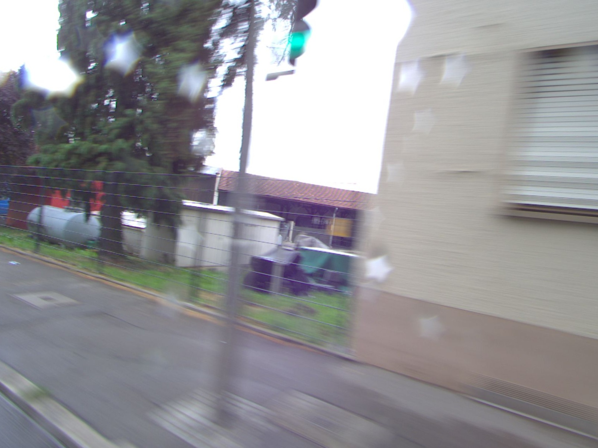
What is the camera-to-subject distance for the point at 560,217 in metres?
3.08

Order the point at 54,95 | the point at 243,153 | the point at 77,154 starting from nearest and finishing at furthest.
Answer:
the point at 243,153 → the point at 77,154 → the point at 54,95

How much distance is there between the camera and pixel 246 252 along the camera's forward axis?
2.53m

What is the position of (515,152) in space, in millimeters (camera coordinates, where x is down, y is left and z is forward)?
(-622, -1968, 3341)

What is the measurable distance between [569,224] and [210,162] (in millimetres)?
6321

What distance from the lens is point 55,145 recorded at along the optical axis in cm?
933

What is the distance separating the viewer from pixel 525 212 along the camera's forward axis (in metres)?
3.22

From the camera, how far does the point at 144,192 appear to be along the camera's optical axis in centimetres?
831

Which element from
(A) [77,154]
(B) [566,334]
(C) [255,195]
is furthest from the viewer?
(A) [77,154]

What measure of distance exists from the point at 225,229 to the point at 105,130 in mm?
5541

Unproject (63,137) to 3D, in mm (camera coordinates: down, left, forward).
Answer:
(-1981, 5622, 8965)

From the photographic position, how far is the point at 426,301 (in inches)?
145

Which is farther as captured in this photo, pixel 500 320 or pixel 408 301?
pixel 408 301

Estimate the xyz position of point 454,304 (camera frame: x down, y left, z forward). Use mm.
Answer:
(758, -1503, 3528)

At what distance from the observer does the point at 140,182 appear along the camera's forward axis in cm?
824

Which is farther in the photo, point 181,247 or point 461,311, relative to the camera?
point 181,247

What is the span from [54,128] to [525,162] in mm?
10613

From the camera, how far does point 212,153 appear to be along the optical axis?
8.00 m

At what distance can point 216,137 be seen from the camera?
25.6ft

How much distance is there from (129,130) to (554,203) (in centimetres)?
851

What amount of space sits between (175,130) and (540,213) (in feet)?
18.2

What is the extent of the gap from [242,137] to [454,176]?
4.08 metres

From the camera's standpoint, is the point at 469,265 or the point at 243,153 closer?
the point at 469,265
